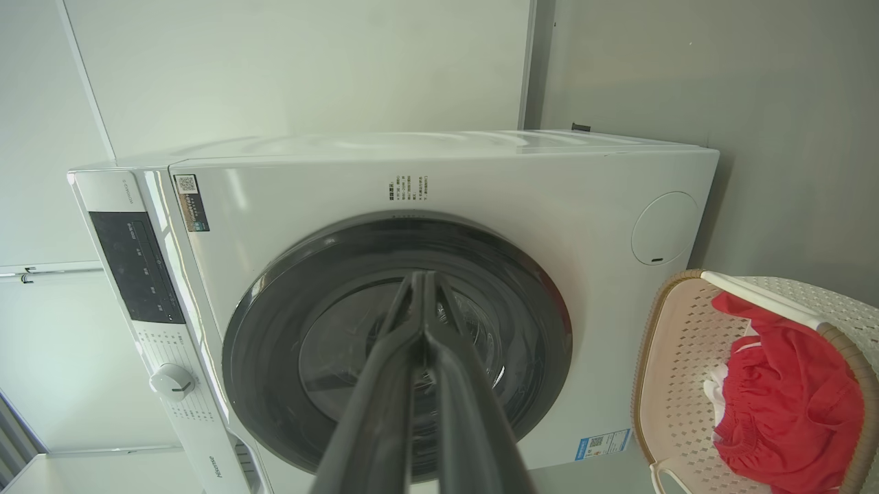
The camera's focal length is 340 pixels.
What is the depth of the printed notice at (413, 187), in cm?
40.0
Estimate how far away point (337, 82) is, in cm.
88.9
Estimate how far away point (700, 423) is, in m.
0.466
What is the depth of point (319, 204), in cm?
39.7
